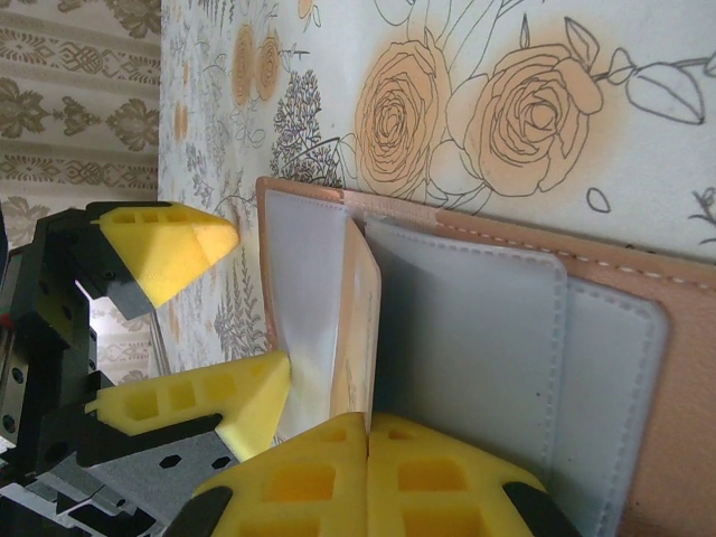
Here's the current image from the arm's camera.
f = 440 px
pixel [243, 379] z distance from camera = 14.9 centimeters
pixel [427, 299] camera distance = 10.0 centimeters
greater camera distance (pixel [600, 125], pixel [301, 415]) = pixel [301, 415]
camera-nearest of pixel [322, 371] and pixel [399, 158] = pixel [399, 158]
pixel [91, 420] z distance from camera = 12.7 centimeters
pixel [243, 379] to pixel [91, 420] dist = 4.5 centimeters
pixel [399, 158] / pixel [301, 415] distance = 10.4 centimeters
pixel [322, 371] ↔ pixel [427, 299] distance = 6.2 centimeters
